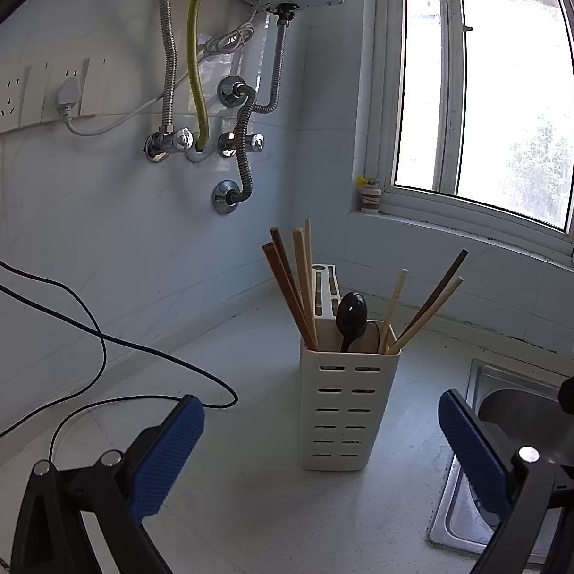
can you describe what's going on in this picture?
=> a gripper with blue pads is facing a pale kitchen counter where a slotted holder full of chopsticks and spoons stands. there's a metal sink to the right under a bright window, and pipes, outlets and cables along the tiled wall on the left.
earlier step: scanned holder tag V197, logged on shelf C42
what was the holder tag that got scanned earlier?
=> the holder tag was V197.
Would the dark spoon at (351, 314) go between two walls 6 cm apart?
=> yes
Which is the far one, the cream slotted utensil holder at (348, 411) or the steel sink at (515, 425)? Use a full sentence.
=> Between the cream slotted utensil holder at (348, 411) and the steel sink at (515, 425), the object deeper in the scene is the steel sink.
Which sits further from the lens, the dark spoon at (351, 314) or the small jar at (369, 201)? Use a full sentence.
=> Depth comparison of the small jar at (369, 201) and the dark spoon at (351, 314): the farther is the small jar.
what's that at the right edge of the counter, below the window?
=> it's a stainless steel sink, only partly in view.
